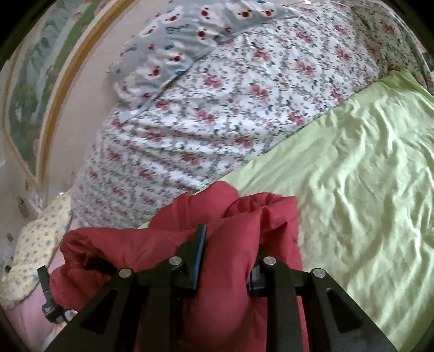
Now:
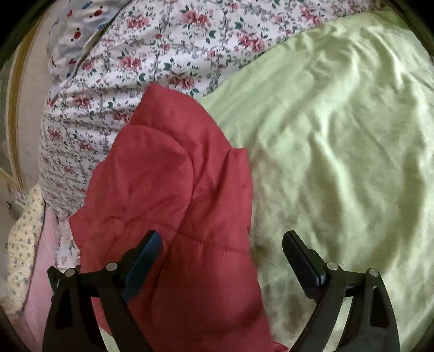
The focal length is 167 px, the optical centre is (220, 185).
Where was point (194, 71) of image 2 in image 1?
[256, 135]
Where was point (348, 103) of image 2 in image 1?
[356, 168]
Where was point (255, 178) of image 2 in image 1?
[304, 214]
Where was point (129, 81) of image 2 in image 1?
[204, 132]
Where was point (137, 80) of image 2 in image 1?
[211, 133]
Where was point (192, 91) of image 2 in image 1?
[251, 150]
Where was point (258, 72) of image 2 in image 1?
[300, 142]
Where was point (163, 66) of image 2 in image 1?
[234, 127]
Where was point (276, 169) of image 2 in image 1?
[316, 209]
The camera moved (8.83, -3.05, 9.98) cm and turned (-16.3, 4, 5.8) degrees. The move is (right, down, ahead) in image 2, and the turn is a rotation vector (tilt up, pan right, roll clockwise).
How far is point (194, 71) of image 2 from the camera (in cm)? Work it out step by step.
Same point in image 1: (256, 135)
Lens distortion: too large to triangulate
Depth by eye ≈ 24.4 cm
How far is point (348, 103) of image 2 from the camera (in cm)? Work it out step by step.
Same point in image 1: (356, 168)
Lens distortion: too large to triangulate
Depth by eye ≈ 11.8 cm
